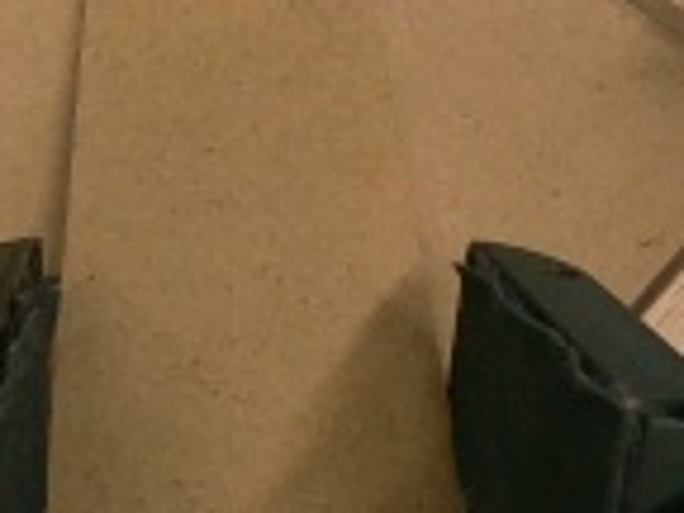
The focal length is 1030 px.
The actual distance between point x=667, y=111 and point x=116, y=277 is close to 74 millimeters.
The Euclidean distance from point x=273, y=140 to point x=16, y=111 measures 34 millimeters.
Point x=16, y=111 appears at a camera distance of 120 millimeters.
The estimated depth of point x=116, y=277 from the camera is 99 millimeters.
